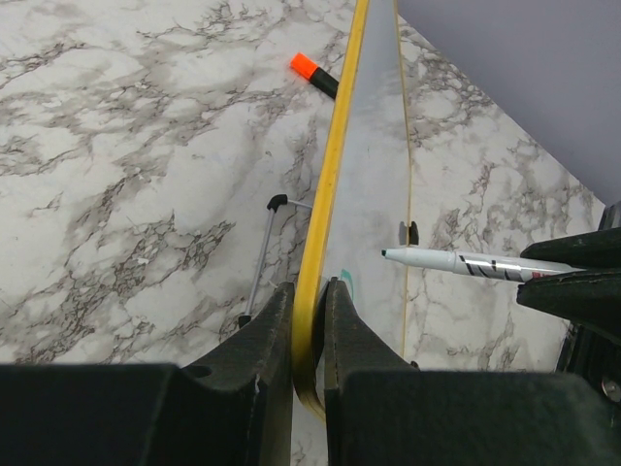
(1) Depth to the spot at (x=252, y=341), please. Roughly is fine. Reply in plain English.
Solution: Its depth is about 93 millimeters.
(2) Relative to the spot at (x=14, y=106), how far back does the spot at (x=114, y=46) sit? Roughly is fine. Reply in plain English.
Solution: By about 79 millimeters.
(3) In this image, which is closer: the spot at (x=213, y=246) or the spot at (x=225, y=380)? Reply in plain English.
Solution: The closer one is the spot at (x=225, y=380).
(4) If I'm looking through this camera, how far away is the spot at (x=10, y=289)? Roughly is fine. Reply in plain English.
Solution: Looks like 316 millimeters.
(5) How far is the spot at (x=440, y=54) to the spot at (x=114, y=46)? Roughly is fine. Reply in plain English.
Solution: Around 537 millimeters, point to point.
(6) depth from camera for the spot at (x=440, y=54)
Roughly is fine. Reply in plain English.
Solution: Its depth is about 742 millimeters.
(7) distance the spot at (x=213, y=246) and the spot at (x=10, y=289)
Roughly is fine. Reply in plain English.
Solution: About 156 millimeters apart.
